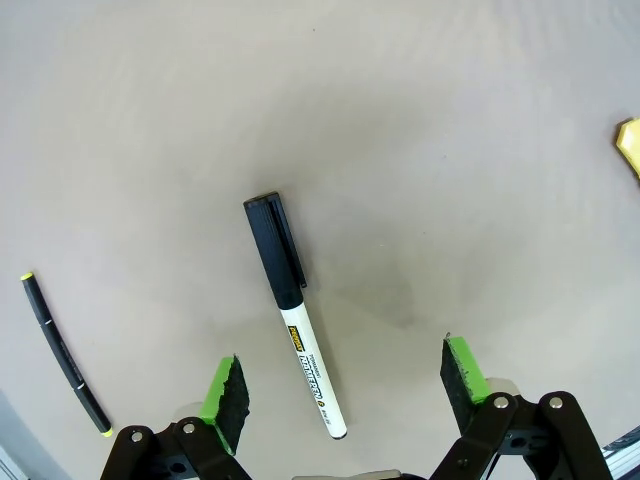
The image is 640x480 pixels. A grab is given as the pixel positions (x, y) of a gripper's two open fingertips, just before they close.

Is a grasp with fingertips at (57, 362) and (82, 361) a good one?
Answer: Yes

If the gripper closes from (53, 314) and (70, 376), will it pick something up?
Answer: No

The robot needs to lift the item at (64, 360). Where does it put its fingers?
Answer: [[51, 356], [82, 355]]

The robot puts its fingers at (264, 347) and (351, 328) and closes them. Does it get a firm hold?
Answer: Yes

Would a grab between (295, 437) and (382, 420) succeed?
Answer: No

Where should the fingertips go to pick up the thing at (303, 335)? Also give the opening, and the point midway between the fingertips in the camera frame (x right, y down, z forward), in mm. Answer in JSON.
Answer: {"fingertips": [[274, 341], [338, 329]], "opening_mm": 33, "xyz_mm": [-6, 46, 171]}

